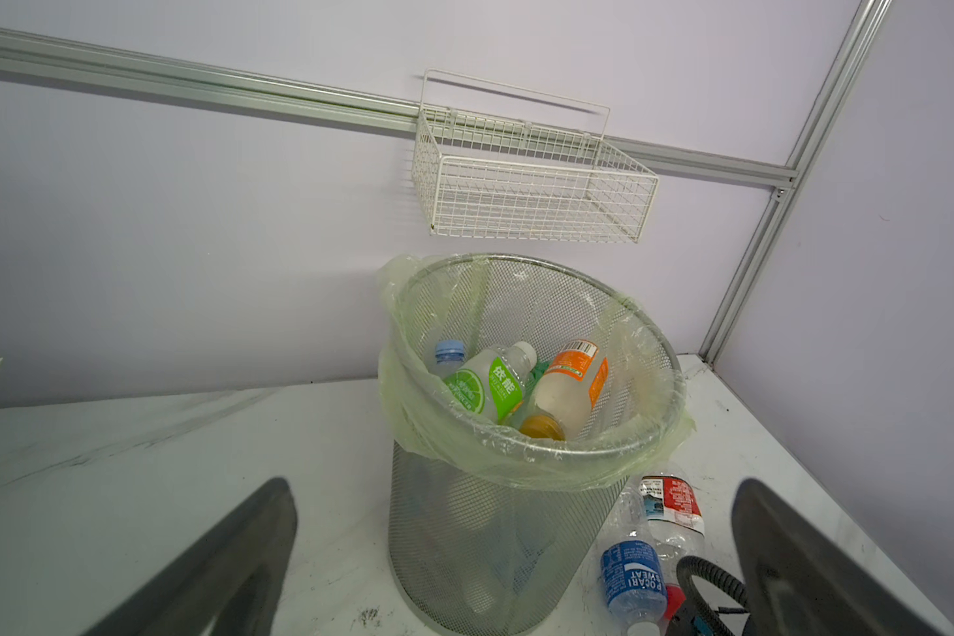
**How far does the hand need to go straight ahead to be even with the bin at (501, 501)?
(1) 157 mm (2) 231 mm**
1

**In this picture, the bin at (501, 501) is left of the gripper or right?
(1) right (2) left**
2

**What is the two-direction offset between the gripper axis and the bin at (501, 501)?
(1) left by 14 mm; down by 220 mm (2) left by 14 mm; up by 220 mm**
1

